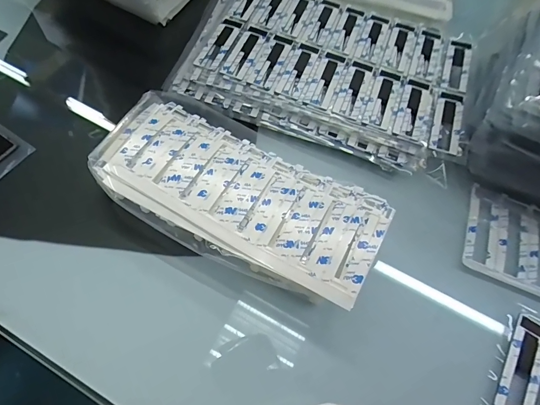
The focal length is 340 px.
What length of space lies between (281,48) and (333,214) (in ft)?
0.730

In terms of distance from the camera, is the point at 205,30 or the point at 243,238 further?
the point at 205,30

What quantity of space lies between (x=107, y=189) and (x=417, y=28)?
1.394 ft

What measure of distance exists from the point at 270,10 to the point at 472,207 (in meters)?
0.328

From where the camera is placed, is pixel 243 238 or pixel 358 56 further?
pixel 358 56

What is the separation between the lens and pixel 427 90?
0.395 m

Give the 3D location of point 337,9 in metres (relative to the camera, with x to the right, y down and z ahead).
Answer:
(0.087, -0.250, 0.448)

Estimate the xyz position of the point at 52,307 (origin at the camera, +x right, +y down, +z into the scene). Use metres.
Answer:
(-0.184, 0.088, 0.274)

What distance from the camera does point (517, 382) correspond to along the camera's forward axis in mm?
287

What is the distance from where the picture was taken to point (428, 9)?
0.471m

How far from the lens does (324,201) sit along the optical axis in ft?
0.994

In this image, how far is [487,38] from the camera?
446 millimetres

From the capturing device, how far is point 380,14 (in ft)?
1.480

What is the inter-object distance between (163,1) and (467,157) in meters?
0.390

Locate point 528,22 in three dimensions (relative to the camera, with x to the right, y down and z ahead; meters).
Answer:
(0.292, -0.205, 0.409)

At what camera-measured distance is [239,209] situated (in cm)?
29.3

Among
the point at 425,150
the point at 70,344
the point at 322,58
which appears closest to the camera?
the point at 70,344

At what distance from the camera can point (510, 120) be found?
0.314 metres

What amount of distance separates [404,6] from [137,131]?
1.289 ft

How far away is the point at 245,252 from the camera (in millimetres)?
279

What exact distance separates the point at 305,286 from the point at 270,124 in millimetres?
184

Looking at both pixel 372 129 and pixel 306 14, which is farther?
pixel 306 14

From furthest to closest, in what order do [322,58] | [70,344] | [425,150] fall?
[322,58], [425,150], [70,344]
